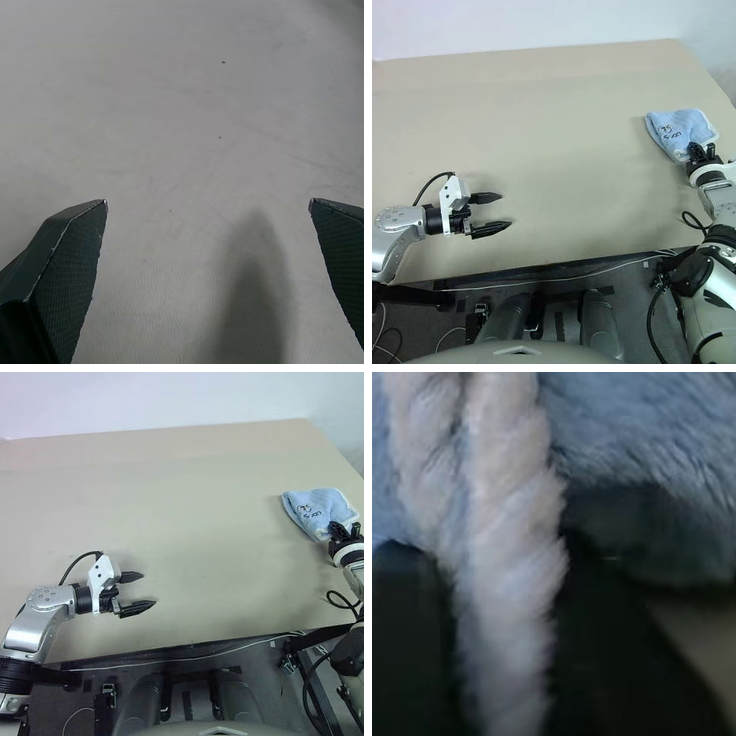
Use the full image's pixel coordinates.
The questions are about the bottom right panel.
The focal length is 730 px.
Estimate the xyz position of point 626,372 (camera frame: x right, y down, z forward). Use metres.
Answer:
(0.007, -0.018, 0.075)

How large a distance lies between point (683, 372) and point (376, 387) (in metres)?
0.032

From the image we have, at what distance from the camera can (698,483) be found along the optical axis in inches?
3.10

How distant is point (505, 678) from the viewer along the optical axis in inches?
2.73

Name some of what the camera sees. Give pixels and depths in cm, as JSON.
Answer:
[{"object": "thick white edging", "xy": [505, 493], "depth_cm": 6.9}]

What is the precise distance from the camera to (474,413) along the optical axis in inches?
2.74

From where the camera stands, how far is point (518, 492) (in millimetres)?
69

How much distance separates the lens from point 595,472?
7.7 cm

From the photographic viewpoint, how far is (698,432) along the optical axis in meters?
0.077

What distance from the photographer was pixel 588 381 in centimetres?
7.5

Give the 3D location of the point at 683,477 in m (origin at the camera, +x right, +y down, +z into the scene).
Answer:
(0.013, -0.008, 0.078)

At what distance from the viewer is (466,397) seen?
70 mm

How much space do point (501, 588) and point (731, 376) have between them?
0.032 metres
